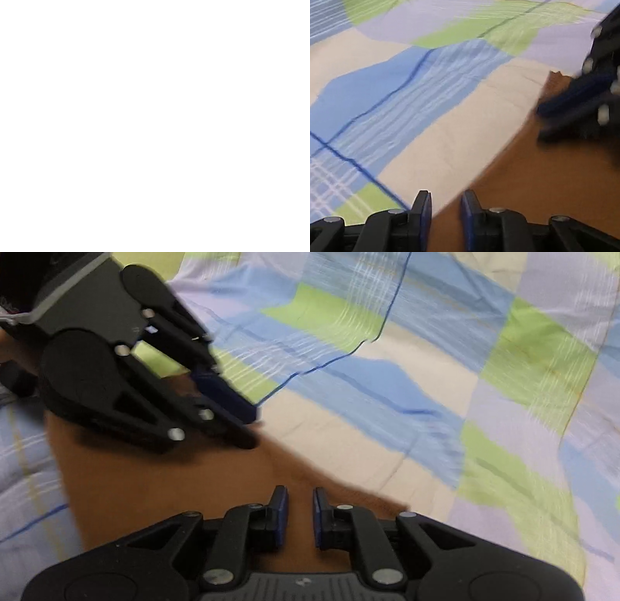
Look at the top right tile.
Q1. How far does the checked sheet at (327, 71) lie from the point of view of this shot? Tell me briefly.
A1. Roughly 13.0 inches from the viewpoint.

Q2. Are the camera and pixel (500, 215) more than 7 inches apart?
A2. no

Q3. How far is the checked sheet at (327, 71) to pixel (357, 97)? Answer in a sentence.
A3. That's roughly 4.2 inches.

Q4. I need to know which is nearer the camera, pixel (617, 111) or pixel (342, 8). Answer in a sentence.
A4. Pixel (617, 111) is closest.

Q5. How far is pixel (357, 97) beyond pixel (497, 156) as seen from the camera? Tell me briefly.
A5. Something like 3.2 inches.

